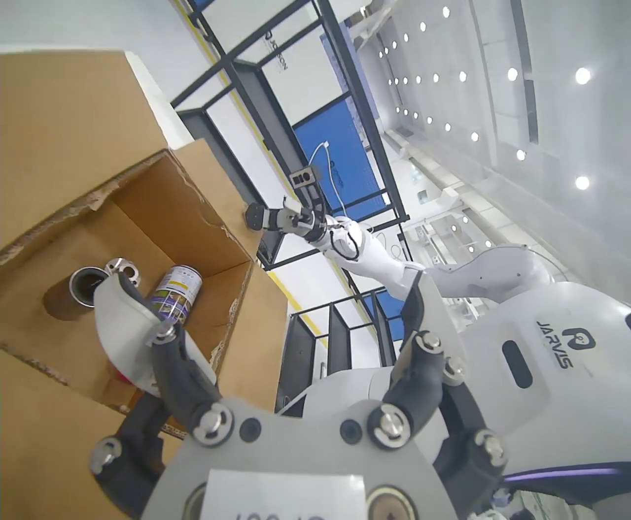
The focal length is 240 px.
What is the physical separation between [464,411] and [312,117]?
315.6cm

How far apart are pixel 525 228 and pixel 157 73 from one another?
5.956m

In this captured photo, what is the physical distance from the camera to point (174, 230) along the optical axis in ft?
1.313

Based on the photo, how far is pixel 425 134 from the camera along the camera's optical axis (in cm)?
545.9

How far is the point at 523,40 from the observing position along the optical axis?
2.921m

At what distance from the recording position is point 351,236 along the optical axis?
1.786 feet

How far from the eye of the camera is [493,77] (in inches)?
140.73

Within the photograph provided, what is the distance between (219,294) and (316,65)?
2937mm

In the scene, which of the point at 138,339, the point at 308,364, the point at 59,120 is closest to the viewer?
the point at 138,339

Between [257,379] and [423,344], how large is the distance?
0.319m

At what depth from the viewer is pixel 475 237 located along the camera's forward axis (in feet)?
15.440

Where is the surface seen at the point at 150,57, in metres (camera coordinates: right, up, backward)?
(-1.078, 1.478, -1.563)

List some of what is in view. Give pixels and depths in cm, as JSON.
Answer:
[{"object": "cylinder", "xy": [83, 283], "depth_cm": 27.4}]

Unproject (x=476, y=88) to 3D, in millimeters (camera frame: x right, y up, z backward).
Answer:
(3121, 3144, -3930)

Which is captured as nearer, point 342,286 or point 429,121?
point 342,286

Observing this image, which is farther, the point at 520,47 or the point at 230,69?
the point at 520,47

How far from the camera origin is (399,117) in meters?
5.526

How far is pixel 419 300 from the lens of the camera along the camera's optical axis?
0.107 meters
